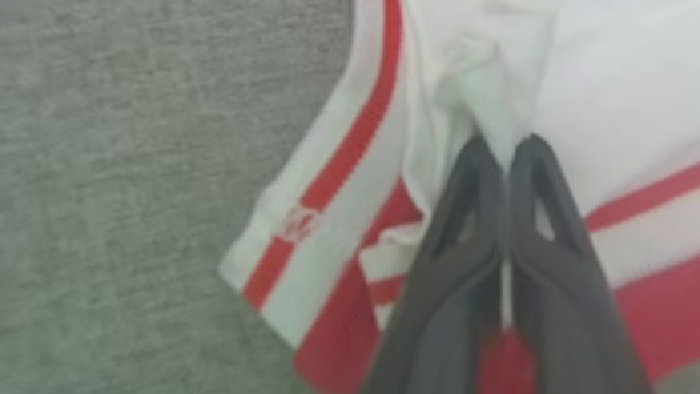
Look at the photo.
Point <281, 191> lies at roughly 110 millimeters from the camera.
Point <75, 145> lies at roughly 111 millimeters from the camera.
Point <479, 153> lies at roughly 96 millimeters from the camera.
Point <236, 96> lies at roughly 110 millimeters from the camera.
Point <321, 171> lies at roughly 109 millimeters from the camera.
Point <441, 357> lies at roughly 70 millimeters from the camera.
